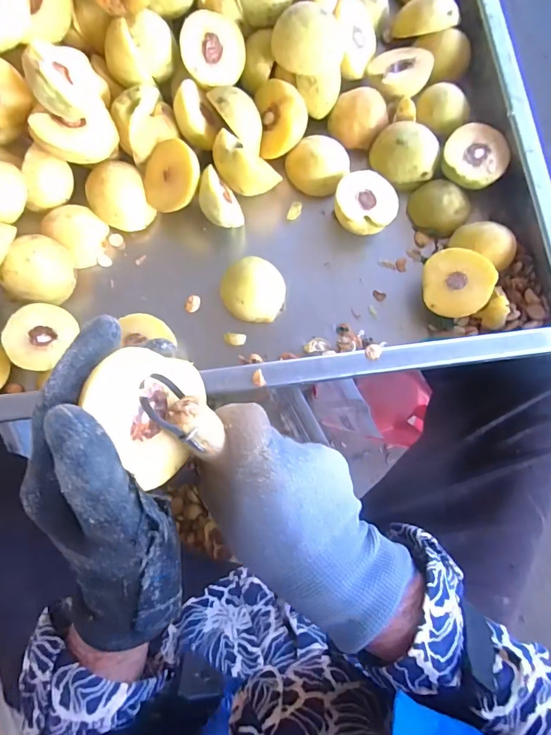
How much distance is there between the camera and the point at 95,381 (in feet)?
0.649

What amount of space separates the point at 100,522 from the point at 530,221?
0.457 m

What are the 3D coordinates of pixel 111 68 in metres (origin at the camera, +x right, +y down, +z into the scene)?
(-0.160, -0.291, 0.428)

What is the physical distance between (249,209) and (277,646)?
415 mm

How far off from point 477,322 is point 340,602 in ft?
1.023

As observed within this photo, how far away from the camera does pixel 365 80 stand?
1.602 ft

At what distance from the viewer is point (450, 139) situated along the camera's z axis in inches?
18.05

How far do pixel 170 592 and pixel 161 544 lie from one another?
0.040m

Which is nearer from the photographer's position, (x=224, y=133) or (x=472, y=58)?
(x=224, y=133)

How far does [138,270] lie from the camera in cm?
43.8

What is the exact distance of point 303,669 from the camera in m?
0.286

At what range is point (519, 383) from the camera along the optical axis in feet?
1.408

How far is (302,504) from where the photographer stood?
0.216 meters

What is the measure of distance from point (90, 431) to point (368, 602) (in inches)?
6.41

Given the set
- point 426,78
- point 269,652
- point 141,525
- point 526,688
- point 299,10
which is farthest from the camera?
point 426,78

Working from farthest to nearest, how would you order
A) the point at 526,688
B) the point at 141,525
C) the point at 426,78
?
the point at 426,78 > the point at 526,688 > the point at 141,525

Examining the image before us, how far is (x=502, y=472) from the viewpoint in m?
0.414

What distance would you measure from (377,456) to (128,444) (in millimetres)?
631

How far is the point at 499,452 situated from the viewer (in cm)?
41.8

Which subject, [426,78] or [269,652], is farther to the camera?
[426,78]

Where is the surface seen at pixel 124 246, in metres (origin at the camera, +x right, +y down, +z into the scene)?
(-0.159, -0.127, 0.460)

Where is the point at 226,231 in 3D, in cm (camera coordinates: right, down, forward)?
(-5.3, -14.5, 46.8)
